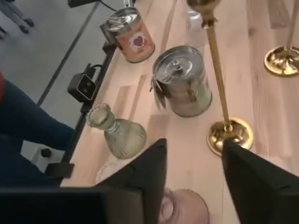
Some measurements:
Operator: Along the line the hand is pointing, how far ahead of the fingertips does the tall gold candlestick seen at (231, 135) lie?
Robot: About 17.1 centimetres, forward only.
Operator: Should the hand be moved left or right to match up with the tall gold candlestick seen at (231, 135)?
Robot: The tall gold candlestick seen at (231, 135)? right.
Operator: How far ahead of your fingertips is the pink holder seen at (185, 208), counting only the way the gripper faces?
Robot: Roughly 10.4 centimetres.
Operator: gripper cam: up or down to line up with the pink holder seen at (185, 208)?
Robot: Move down in the image.
